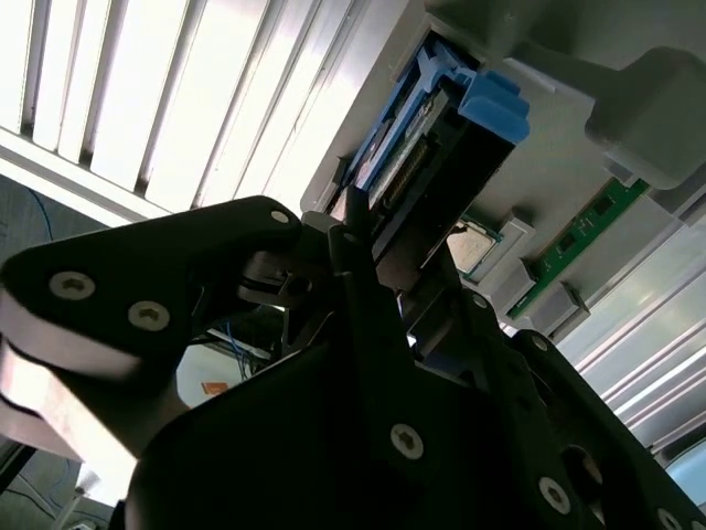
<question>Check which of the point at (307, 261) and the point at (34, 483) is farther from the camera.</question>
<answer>point at (34, 483)</answer>
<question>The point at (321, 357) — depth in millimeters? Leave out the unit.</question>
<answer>85</answer>
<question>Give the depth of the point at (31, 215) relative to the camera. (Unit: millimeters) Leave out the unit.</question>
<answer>1323</answer>
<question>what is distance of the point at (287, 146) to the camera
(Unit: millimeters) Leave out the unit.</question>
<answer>276</answer>
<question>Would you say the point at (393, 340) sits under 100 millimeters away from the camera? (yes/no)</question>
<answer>Yes.</answer>
